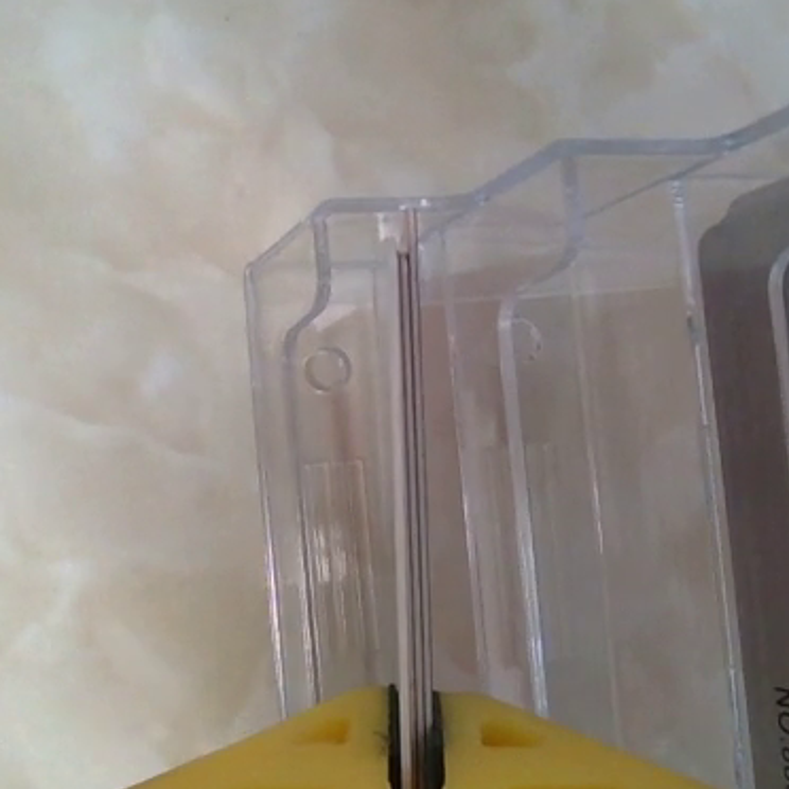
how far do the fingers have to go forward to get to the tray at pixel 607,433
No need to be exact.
About 7 cm.
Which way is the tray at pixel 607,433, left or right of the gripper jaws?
Right.
